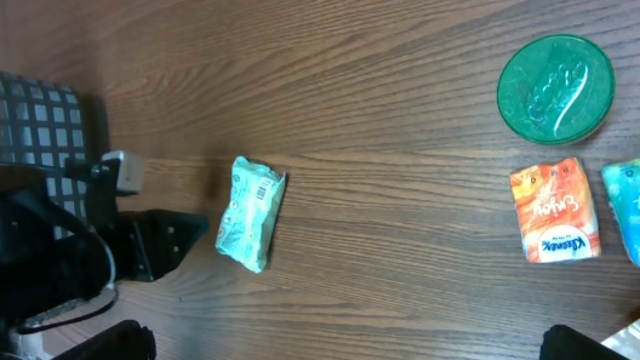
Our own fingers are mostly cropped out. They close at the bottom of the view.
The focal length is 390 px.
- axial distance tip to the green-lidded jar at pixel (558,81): 174 millimetres
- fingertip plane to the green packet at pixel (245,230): 348 millimetres
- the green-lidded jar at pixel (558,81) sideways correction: 122 millimetres to the right
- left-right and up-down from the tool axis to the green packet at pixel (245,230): 135 millimetres to the left / 163 millimetres down
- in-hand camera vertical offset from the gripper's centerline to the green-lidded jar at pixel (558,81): 38 millimetres up
